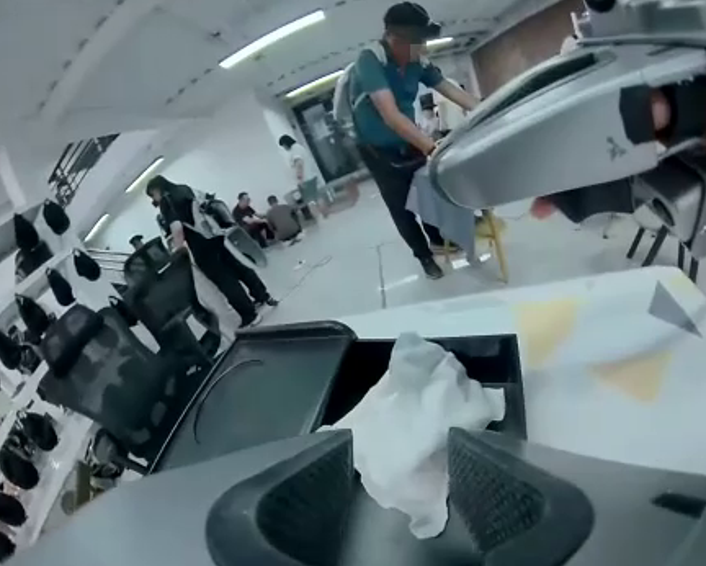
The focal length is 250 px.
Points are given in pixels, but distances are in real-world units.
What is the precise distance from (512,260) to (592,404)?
5.624 ft

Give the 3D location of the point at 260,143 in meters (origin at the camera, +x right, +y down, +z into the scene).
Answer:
(-1.639, -2.407, 4.023)

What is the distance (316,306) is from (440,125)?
10.107 ft

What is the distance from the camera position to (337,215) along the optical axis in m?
4.474

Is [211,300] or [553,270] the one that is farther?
[211,300]

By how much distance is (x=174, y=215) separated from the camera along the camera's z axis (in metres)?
1.730

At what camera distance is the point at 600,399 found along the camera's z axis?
4.42 inches

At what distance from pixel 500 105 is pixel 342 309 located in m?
1.859

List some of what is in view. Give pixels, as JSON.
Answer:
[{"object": "wad", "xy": [419, 414]}]

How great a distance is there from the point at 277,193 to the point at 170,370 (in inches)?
151.29

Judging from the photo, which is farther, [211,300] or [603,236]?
[211,300]

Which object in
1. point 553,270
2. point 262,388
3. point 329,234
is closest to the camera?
point 262,388

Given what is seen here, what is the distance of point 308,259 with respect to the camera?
3.190 m

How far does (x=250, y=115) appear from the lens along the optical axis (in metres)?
3.806

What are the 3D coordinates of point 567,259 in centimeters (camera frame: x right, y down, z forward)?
(141.7, -19.5, 128.2)

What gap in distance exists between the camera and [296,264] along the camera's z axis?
10.650 ft

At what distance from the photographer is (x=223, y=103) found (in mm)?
3618

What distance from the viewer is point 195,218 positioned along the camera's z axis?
1861mm
